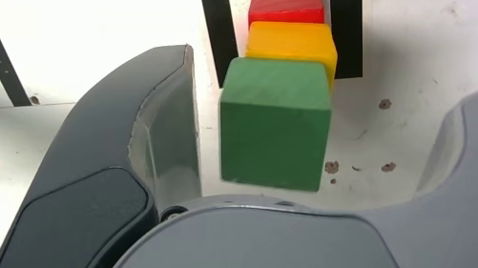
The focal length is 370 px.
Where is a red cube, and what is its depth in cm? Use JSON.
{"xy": [285, 5], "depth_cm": 20.5}
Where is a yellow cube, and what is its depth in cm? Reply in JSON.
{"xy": [291, 41], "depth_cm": 17.5}
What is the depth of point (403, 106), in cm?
25.0
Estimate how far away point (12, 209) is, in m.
0.411
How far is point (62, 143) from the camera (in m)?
0.082
